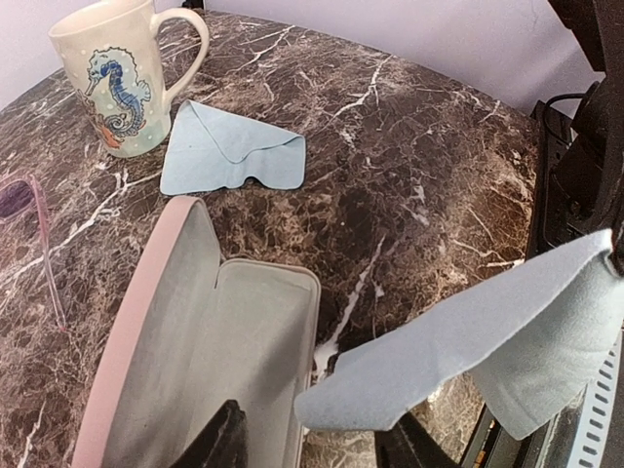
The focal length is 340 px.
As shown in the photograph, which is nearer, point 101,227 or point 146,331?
point 146,331

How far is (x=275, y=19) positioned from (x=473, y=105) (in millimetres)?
428

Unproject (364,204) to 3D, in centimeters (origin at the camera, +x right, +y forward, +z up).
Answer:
(4.9, 26.7, 2.5)

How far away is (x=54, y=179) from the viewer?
27.2 centimetres

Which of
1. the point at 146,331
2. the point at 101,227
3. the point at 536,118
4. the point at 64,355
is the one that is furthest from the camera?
the point at 536,118

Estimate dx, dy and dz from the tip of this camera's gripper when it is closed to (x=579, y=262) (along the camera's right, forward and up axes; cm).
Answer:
(5.4, -4.1, 4.8)

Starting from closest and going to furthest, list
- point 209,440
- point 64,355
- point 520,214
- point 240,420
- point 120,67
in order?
point 209,440
point 240,420
point 64,355
point 120,67
point 520,214

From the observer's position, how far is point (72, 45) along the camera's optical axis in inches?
7.01

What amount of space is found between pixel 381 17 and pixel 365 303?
483mm

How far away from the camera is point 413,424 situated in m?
0.072

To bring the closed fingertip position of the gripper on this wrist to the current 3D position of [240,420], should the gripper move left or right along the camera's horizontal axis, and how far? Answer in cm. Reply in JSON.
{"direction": "left", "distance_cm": 2.1}

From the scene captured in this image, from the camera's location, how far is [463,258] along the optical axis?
0.791ft

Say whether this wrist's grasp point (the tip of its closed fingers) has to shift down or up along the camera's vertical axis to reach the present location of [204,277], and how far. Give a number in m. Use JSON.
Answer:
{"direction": "up", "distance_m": 0.028}

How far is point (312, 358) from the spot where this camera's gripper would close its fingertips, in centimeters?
10.3

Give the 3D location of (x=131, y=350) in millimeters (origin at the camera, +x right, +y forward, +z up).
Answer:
(-67, 114, -45)

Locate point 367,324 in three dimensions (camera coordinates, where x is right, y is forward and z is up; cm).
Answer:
(4.1, 21.0, -5.8)

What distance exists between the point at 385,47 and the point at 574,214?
0.404m

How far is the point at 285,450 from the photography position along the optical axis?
0.536ft

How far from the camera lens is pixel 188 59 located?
0.406 metres

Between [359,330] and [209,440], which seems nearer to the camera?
[209,440]

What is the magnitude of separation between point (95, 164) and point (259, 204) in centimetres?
18.1

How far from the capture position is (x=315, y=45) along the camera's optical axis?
0.437 meters

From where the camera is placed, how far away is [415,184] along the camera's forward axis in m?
0.283

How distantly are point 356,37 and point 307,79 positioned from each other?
23.1 cm

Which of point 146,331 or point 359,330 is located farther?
point 359,330

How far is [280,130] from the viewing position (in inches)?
12.03

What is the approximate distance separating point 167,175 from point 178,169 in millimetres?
12
